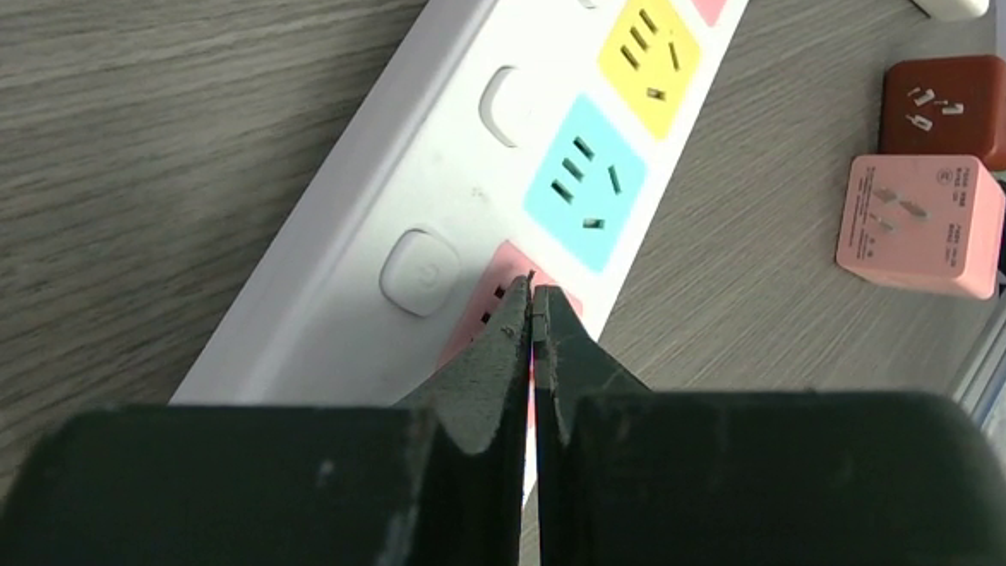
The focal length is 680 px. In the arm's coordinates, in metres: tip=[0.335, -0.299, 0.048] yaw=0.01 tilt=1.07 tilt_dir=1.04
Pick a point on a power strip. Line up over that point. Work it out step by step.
Power strip: pixel (451, 144)
Spot straight below the gripper: (441, 282)
Offset right in the picture ≈ -0.019 m
Offset up in the picture ≈ 0.033 m
Picture right, in the arm's axes = (cos(yaw), sin(yaw)) = (cos(0.01), sin(0.01)) = (1.000, 0.010)
Picture up, in the arm's axes = (-sin(yaw), cos(yaw)) = (-0.010, 1.000)
Move = offset right × picture right + offset up × picture up = -0.019 × (1.000, 0.010) + 0.033 × (-0.010, 1.000) = (-0.019, 0.033) m
Target = tip + move = (0.335, -0.299) + (-0.019, 0.033) = (0.316, -0.266) m
Length of the move = √((-0.019)² + 0.033²) = 0.038 m
Lined up before the move (within 0.02 m)? 0.038 ≥ 0.02, so no
